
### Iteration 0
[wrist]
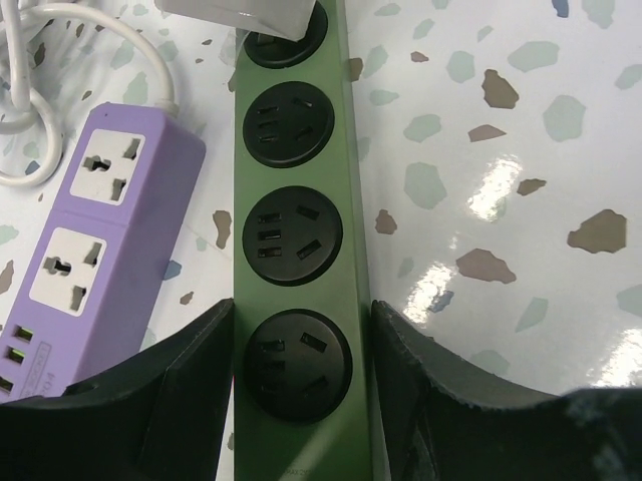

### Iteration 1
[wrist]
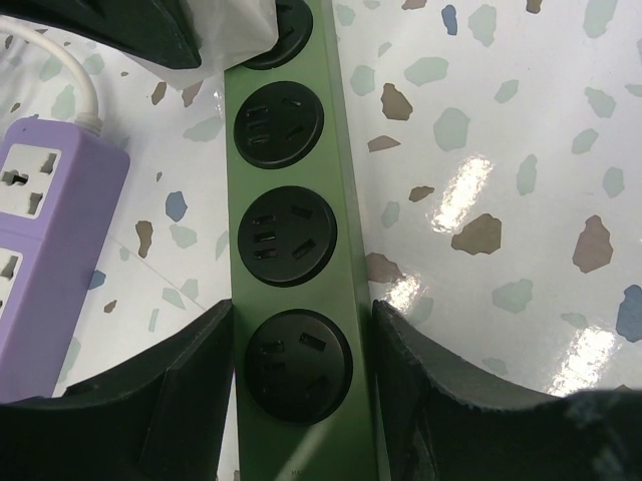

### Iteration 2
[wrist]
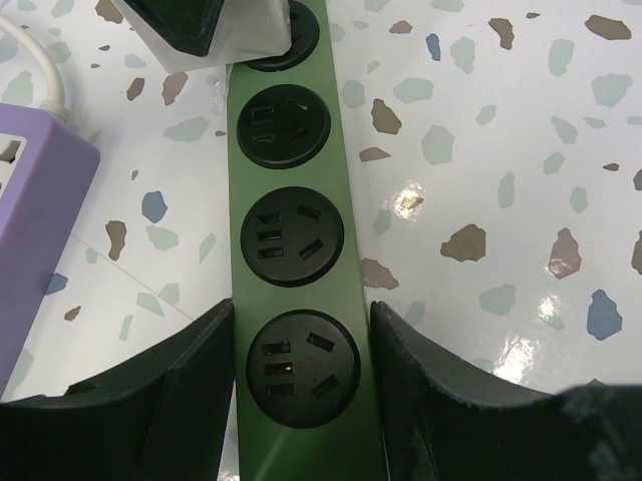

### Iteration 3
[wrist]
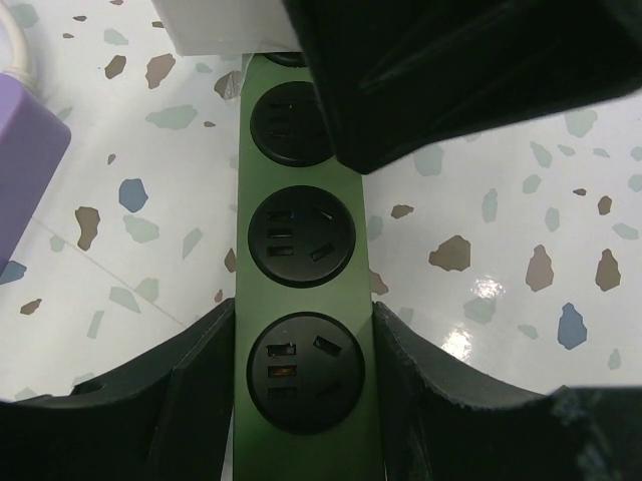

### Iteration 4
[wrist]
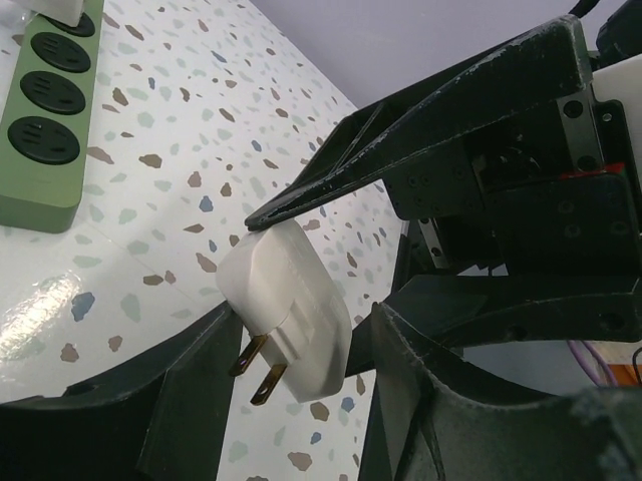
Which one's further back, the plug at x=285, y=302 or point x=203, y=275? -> Point x=203, y=275.
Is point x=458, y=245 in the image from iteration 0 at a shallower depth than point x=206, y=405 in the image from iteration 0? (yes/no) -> No.
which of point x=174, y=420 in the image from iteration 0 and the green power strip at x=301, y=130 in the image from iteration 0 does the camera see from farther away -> The green power strip at x=301, y=130 in the image from iteration 0.
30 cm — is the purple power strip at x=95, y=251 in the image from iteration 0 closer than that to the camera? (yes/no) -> Yes.
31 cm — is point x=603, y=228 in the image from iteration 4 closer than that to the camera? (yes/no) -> Yes.
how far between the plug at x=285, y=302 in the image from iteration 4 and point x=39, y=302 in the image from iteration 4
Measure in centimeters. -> Approx. 17.2 cm.
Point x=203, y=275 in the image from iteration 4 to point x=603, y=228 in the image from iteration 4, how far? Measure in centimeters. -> Approx. 25.6 cm.
